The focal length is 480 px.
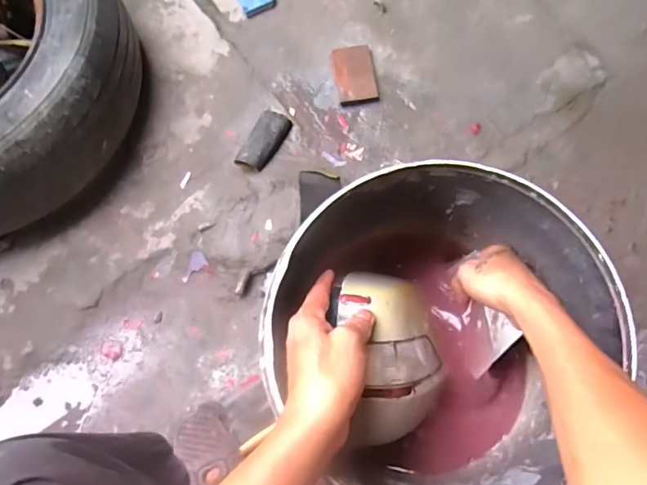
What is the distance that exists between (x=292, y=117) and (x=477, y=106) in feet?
1.098

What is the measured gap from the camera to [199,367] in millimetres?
749

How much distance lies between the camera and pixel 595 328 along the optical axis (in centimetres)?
43.3

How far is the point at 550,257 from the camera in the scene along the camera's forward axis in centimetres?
47.4

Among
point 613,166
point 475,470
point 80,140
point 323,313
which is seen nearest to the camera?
point 323,313

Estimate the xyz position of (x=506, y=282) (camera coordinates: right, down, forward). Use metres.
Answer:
(0.171, 0.038, 0.447)

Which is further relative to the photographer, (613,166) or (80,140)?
(613,166)

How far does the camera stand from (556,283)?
0.477 meters

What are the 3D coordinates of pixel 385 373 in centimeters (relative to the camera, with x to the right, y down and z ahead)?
(5.6, 11.7, 42.5)

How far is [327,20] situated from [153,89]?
359 mm

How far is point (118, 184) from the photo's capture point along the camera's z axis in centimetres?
83.8

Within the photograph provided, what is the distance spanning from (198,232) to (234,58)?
1.175ft

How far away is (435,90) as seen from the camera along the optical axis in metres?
0.878

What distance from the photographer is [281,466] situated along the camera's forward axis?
0.312m

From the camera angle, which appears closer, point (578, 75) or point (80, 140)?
point (80, 140)

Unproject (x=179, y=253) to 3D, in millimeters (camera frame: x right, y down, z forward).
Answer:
(-237, 18, 785)

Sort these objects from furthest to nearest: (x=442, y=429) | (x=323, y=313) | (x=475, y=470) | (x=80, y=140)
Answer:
(x=80, y=140)
(x=442, y=429)
(x=475, y=470)
(x=323, y=313)

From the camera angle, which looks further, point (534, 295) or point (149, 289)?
point (149, 289)

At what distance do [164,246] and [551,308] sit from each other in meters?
0.597

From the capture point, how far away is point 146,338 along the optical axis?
766mm

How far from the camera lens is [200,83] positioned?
891mm

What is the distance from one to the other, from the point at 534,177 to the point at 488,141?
104mm

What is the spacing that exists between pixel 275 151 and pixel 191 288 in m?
0.277
